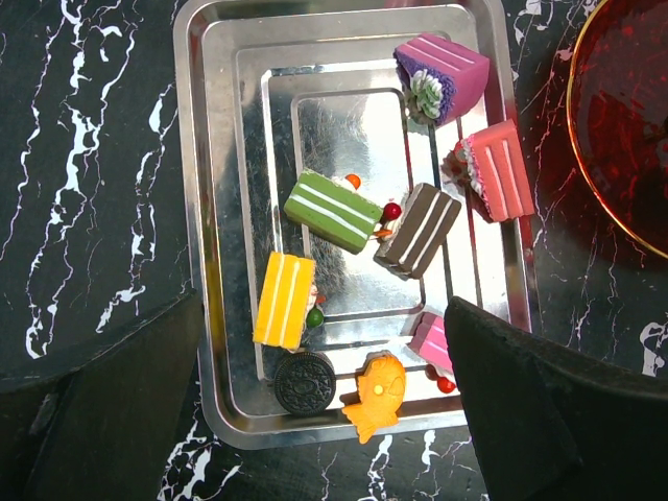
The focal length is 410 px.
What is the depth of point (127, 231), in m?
0.311
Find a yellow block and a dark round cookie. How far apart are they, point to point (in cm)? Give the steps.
Yellow block: at (288, 279), depth ~ 28.5 cm
Dark round cookie: at (305, 381), depth ~ 29.5 cm
Difference in the image plane ~ 7.5 cm
Depth difference = 29.5 - 28.5 = 1.0 cm
Distance = sqrt(difference in the image plane**2 + depth difference**2) = sqrt(7.5**2 + 1.0**2) = 7.6 cm
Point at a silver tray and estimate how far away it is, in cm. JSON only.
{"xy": [288, 84], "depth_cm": 32.1}
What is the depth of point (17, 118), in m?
0.313
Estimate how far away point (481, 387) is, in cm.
11.2
